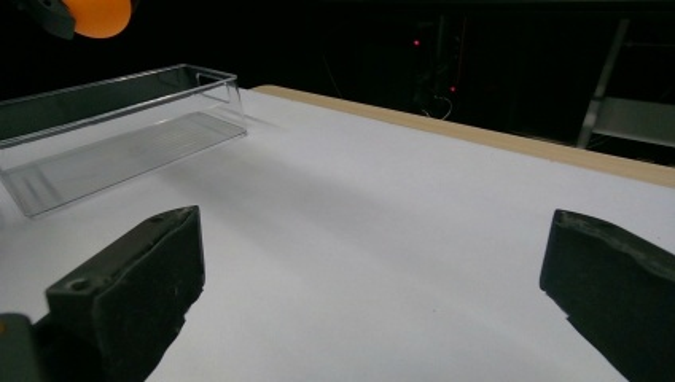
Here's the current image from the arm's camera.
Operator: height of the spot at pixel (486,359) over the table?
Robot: 0.00 m
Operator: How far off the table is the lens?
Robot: 0.18 m
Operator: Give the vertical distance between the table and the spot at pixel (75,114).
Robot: 0.05 m
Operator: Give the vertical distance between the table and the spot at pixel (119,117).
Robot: 0.07 m
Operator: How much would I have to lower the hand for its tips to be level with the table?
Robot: 0.11 m
